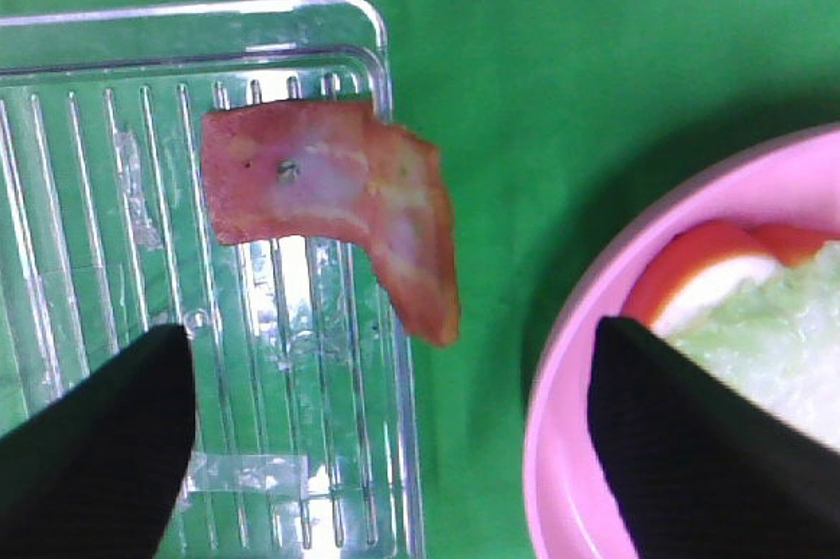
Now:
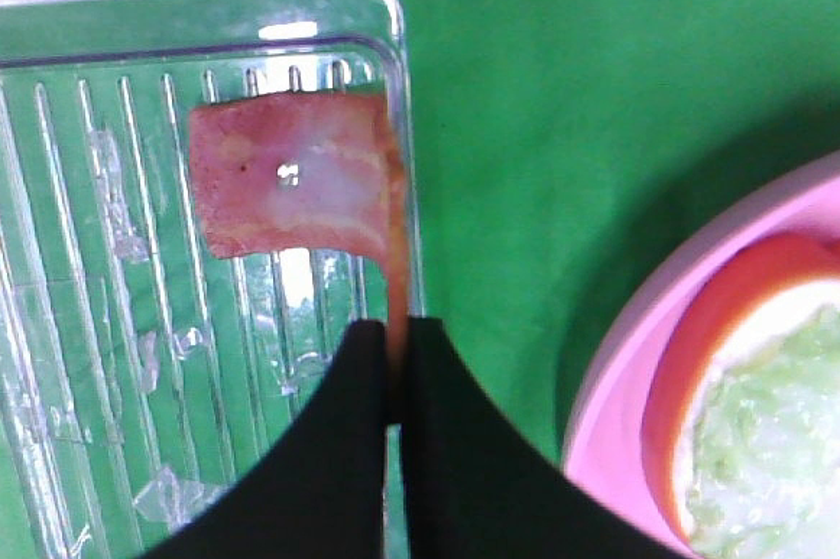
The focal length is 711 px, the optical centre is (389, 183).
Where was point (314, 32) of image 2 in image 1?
[312, 45]
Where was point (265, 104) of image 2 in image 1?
[267, 109]
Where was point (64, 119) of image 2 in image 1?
[91, 122]
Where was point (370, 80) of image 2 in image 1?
[357, 89]
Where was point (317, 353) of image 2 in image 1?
[311, 331]
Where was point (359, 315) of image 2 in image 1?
[347, 297]
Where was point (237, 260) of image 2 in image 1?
[241, 247]
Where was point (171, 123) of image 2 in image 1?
[185, 127]
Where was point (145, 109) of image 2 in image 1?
[162, 113]
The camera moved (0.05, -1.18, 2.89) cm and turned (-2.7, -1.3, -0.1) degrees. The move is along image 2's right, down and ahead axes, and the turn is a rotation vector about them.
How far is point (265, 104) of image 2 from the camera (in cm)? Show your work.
Match in image 1: (267, 109)
Lens distortion: small
With the camera's turn undone = (267, 109) rotated by (2.7, 1.3, 0.1) degrees = (283, 75)
Parallax in y = 75 - 104 = -29 px
Pixels from centre = 75 - 183 = -108 px
Depth = (focal length × move down - pixels from centre × move ahead) / parallax = (711 × (-1.18) - (-108) × 2.89) / (-29) = (-838.98 - (-312.12)) / (-29) = -526.86 / (-29) = 18.2 cm
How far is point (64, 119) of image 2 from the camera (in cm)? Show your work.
Match in image 1: (91, 122)
Lens distortion: small
With the camera's turn undone = (91, 122) rotated by (2.7, 1.3, 0.1) degrees = (108, 88)
Parallax in x = 108 - 64 = 44 px
Pixels from centre = 108 - 389 = -281 px
Depth = (focal length × move right - pixels from centre × move ahead) / parallax = (711 × 0.05 - (-281) × 2.89) / 44 = (35.55 - (-812.09)) / 44 = 847.64 / 44 = 19.3 cm
